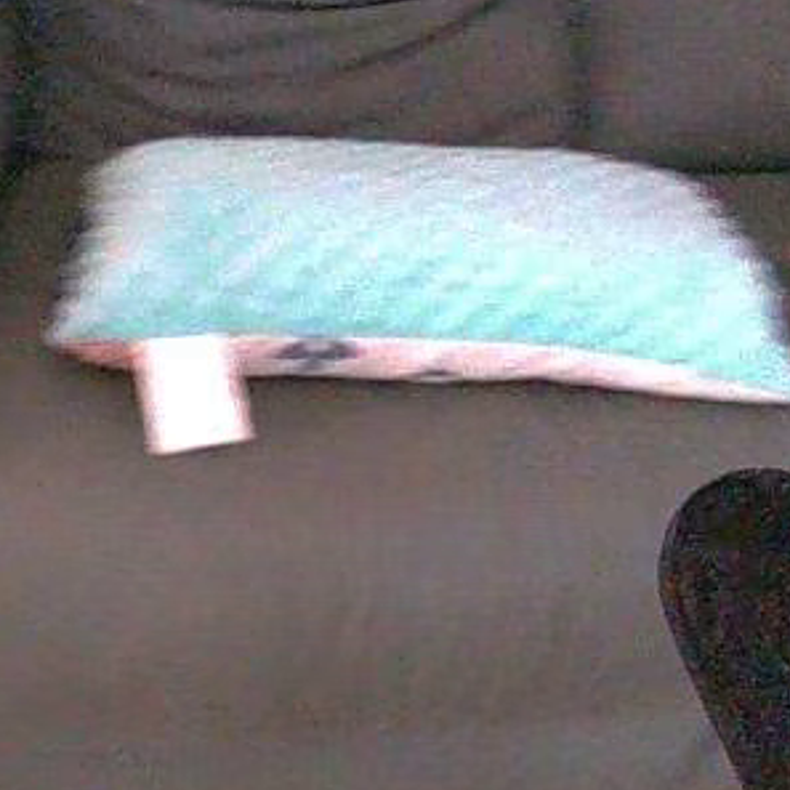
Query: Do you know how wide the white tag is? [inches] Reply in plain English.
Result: It measures about 2.1 inches.
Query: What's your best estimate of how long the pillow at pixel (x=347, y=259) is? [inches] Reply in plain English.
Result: 15.7 inches.
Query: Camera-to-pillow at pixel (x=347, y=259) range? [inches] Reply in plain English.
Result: Approximately 23.1 inches.
